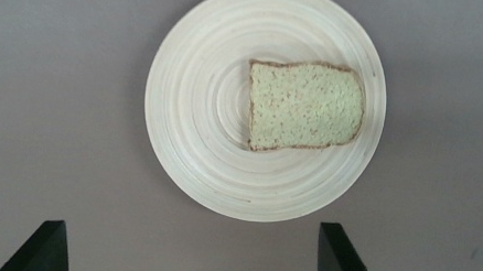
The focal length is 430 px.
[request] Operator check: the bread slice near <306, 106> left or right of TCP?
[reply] Right.
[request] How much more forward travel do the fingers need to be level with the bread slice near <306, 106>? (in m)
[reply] 0.375 m.
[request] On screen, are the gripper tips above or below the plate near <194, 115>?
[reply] Below.
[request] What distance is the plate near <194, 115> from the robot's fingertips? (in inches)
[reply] 15.4 in.
